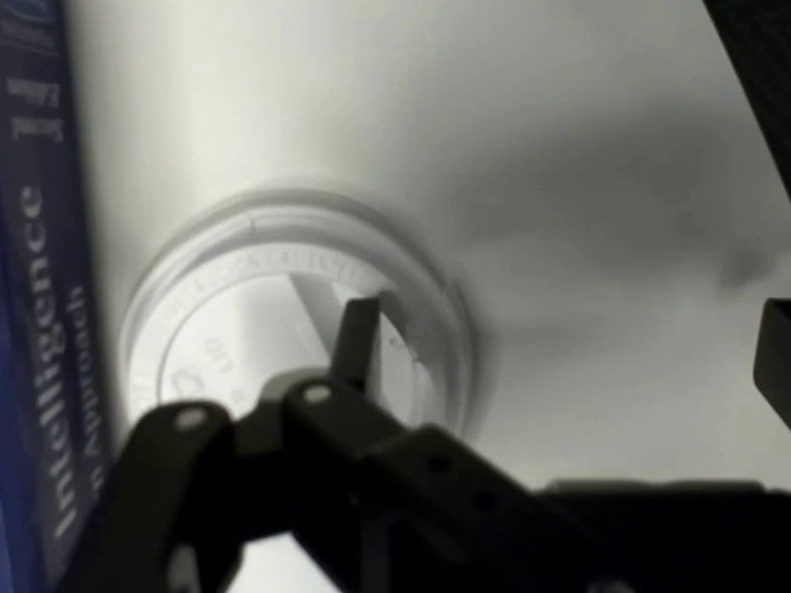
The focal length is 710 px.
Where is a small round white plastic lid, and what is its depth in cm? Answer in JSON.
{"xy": [246, 289], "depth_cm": 16.5}
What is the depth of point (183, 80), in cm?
17.4
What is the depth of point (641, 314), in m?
0.191
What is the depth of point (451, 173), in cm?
18.2
